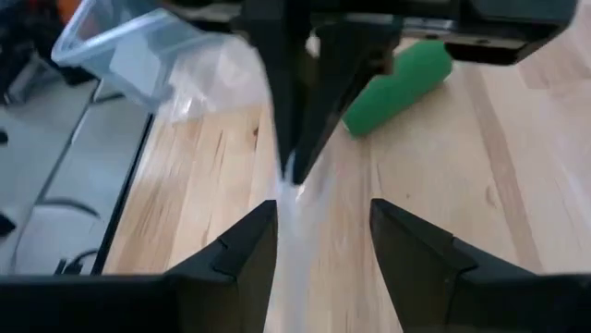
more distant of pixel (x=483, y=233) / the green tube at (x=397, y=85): green tube at (x=397, y=85)
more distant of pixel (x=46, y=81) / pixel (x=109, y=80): pixel (x=46, y=81)
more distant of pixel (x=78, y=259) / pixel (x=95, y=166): pixel (x=95, y=166)
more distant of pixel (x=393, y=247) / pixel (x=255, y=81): pixel (x=255, y=81)
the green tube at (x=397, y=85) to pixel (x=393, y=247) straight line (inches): 8.5
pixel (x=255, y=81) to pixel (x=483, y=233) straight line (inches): 11.4
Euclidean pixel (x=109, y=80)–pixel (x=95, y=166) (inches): 69.5
